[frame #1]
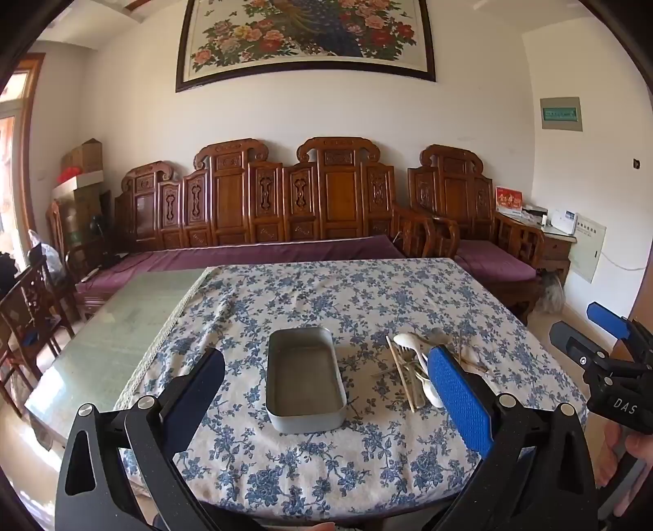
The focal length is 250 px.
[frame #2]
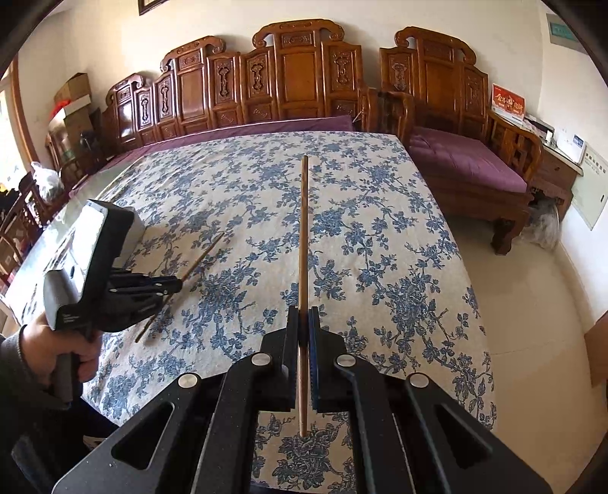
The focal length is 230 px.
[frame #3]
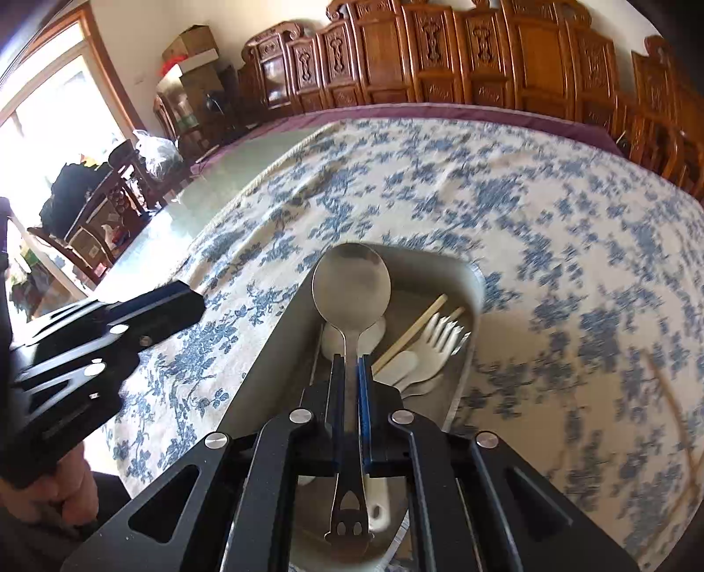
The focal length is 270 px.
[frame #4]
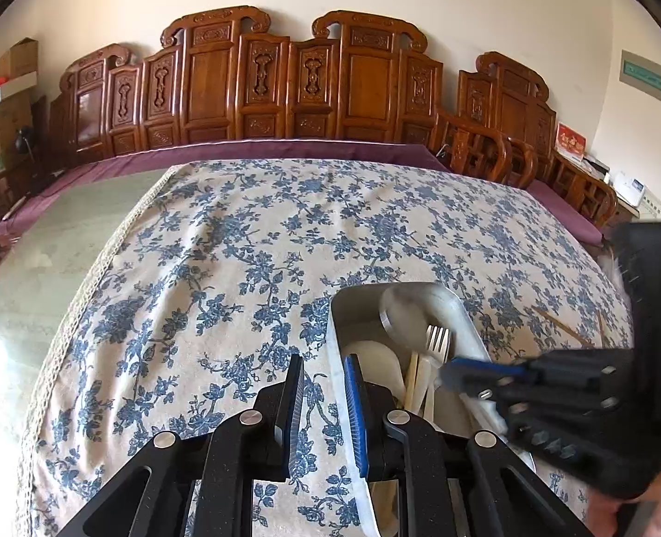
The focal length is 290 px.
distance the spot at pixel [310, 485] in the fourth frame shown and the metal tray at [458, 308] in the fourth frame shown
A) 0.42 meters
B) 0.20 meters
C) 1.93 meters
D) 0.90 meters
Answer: B) 0.20 meters
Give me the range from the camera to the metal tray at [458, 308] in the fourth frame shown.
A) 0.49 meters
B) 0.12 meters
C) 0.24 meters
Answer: C) 0.24 meters
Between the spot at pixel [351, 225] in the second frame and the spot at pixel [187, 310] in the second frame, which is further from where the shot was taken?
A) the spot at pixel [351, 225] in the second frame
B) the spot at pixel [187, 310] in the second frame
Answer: A) the spot at pixel [351, 225] in the second frame
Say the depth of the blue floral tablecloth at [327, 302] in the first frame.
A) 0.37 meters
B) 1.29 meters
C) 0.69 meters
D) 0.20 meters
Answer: C) 0.69 meters
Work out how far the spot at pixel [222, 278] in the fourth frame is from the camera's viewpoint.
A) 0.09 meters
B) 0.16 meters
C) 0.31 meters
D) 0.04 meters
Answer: C) 0.31 meters
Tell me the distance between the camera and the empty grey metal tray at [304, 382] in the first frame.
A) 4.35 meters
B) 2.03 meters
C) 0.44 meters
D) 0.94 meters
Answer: C) 0.44 meters
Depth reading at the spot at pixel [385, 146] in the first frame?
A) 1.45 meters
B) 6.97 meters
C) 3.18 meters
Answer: A) 1.45 meters
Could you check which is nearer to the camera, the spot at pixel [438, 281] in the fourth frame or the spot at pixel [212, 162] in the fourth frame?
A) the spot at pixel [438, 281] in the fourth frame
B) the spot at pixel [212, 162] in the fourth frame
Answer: A) the spot at pixel [438, 281] in the fourth frame
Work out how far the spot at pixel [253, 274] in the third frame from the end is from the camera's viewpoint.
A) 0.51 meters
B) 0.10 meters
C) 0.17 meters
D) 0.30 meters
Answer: D) 0.30 meters
